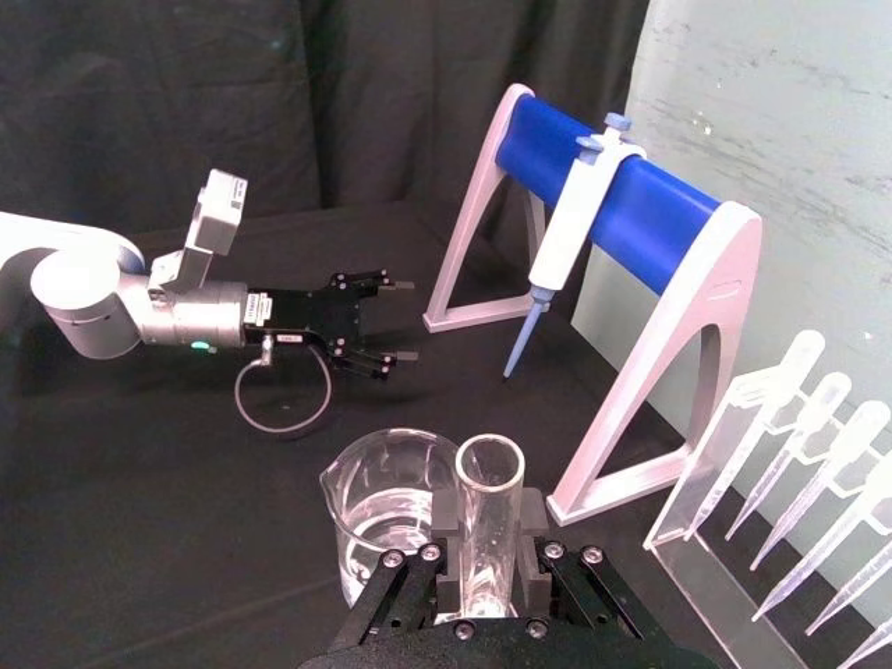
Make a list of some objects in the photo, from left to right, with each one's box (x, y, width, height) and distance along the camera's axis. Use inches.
1. clear glass beaker: [319, 428, 140, 178]; 16.0 in
2. white blue pipette: [503, 113, 141, 266]; 15.6 in
3. white blue pipette: [684, 330, 141, 211]; 12.0 in
4. white blue pipette: [726, 372, 126, 167]; 12.0 in
5. white blue pipette: [750, 400, 141, 170]; 11.0 in

